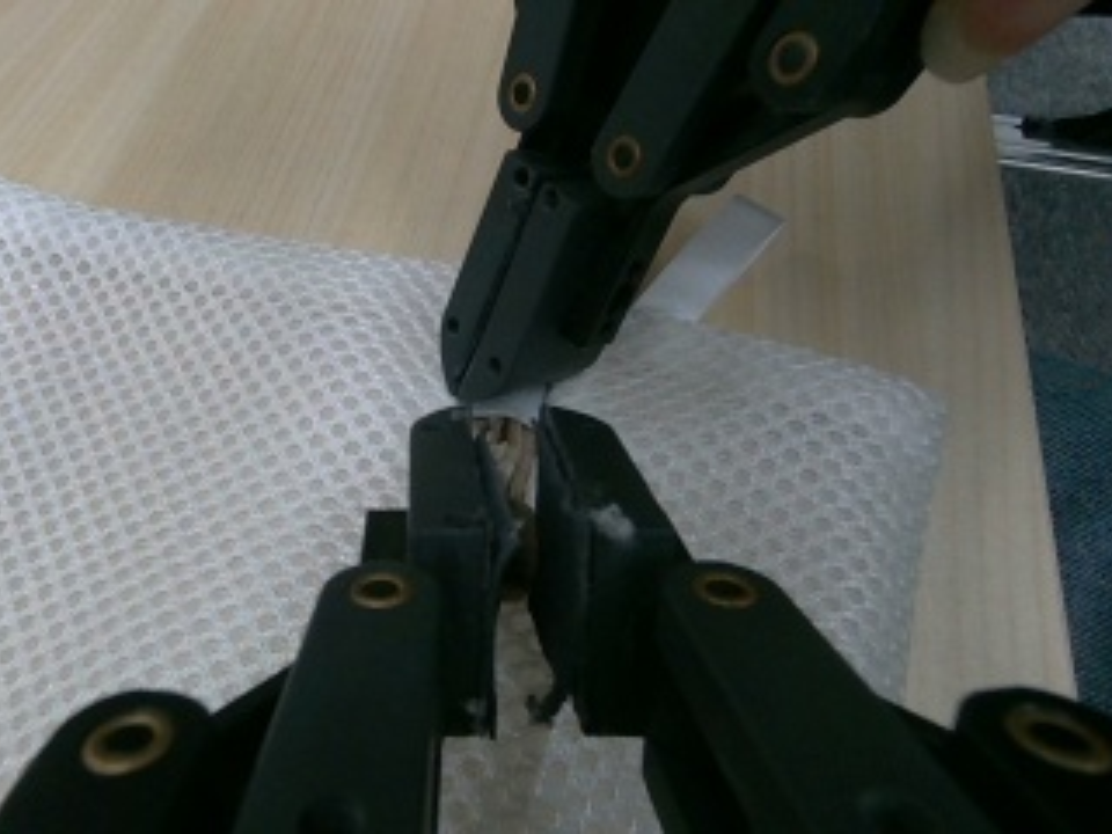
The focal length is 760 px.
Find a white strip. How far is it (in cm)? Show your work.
Pixel: (724, 262)
Edges: (685, 243), (732, 284)
Apparent span = sqrt((732 - 685)^2 + (284 - 243)^2) = 62 px
True span: about 1.2 cm
Distance from the camera = focal length * true span / apparent span = 760 * 1.2 / 62 = 14.7 cm
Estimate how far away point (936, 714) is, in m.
0.112
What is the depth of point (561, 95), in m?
0.103
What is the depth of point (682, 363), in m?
0.129
